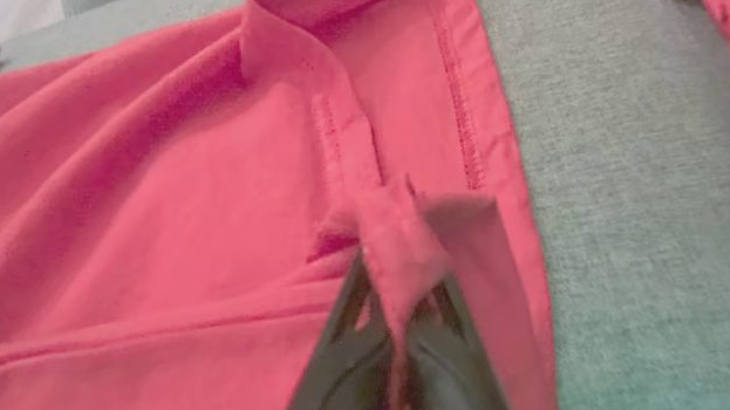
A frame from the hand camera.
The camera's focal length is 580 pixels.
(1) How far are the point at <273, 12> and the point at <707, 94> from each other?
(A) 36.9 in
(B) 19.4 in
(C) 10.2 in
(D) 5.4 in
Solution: D
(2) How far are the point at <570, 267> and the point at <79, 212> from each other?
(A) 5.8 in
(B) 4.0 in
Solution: A
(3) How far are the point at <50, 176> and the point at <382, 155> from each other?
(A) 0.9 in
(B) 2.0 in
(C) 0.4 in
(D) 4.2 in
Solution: D
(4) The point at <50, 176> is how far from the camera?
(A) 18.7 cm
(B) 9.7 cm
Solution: A
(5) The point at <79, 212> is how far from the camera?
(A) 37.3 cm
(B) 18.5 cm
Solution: B
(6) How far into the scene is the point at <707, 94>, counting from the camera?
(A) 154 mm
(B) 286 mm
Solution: A
